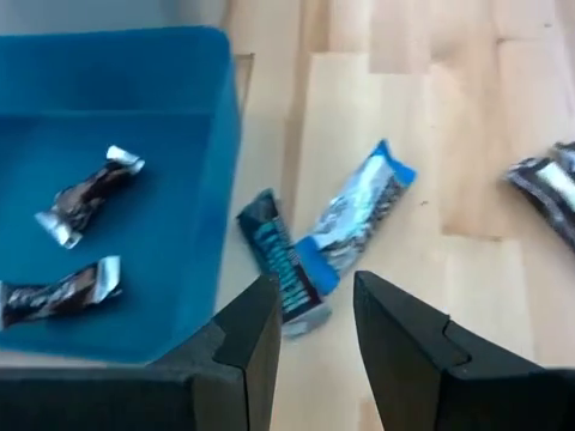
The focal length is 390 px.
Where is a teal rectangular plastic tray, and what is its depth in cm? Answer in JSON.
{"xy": [19, 103], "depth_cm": 29.4}
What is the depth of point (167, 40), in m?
0.230
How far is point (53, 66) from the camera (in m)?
0.258
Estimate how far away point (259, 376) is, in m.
0.070
